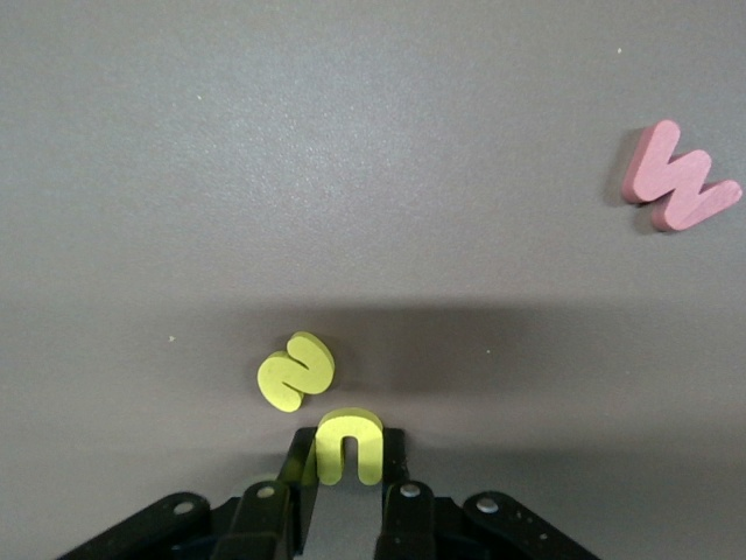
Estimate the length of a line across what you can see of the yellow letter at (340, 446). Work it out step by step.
True size ≈ 2.2 cm
Edge pixels: (316, 446), (382, 446)
Size in pixels = 382 - 316 = 66 px
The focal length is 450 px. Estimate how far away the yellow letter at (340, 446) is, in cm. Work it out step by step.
Depth = focal length * true size / size in pixels = 450 * 2.2 / 66 = 15.0 cm
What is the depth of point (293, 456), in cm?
14.0
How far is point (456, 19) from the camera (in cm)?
14.1
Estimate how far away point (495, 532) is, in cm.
9.9
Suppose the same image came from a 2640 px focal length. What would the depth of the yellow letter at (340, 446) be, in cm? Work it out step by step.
Depth = focal length * true size / size in pixels = 2640 * 2.2 / 66 = 88.0 cm
